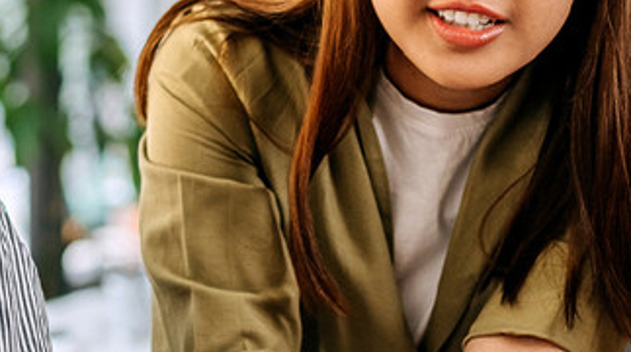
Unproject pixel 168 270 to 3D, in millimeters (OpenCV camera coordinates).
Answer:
(-141, 92, 1379)

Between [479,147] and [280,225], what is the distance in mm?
214

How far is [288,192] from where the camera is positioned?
141 centimetres

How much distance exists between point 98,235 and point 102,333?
1422 mm

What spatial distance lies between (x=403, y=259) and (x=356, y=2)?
275 millimetres

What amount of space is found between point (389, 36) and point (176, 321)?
0.35 m

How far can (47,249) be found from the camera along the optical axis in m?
4.68

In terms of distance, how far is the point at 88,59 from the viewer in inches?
162

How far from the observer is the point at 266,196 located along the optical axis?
1.40 m

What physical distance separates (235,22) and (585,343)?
1.51 feet

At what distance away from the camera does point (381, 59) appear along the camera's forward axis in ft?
4.74

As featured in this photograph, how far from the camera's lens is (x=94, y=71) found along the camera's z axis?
4128 mm

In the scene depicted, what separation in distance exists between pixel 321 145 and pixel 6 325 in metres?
0.35

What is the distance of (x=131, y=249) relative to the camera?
12.5 feet

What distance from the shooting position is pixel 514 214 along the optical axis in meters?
1.40

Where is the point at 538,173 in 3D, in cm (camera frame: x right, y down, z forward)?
(22, 0, 139)

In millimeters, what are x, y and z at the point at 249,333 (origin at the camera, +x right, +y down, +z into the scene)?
(-63, 148, 1345)

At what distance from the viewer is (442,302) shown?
4.72 feet
